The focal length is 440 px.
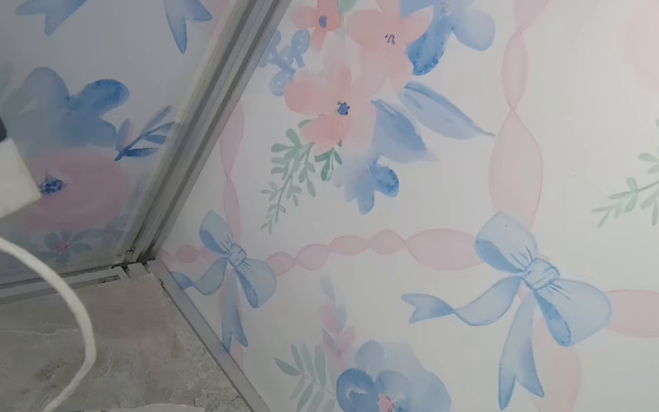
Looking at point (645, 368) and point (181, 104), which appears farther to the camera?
point (181, 104)

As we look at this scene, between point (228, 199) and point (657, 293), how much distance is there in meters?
0.50

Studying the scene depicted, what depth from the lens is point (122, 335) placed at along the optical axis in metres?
0.54

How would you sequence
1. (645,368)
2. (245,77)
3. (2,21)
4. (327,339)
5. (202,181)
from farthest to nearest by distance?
1. (202,181)
2. (245,77)
3. (327,339)
4. (2,21)
5. (645,368)

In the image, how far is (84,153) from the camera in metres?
0.54

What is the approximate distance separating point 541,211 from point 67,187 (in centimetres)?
52.1

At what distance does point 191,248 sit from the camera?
0.66 meters

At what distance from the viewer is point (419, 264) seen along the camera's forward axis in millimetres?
475

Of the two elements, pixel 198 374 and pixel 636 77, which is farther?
pixel 198 374

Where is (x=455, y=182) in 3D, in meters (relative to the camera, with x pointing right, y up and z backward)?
(0.130, 0.021, -0.451)

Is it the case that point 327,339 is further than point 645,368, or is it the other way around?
point 327,339

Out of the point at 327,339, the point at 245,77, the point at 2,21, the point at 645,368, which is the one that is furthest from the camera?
the point at 245,77

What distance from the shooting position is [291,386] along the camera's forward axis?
0.57m

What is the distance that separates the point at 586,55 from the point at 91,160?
0.53 m

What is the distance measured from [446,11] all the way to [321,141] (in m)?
0.18

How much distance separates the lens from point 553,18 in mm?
401

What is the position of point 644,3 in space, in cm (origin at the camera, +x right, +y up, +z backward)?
(26.1, 15.6, -36.4)

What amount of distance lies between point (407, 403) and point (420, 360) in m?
0.06

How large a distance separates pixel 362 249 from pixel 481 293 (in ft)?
0.48

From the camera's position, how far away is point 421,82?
468 millimetres

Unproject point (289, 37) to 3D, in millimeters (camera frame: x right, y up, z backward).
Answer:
(-41, 176, -551)

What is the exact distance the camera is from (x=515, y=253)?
1.378 ft

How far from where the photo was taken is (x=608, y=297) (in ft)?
1.23
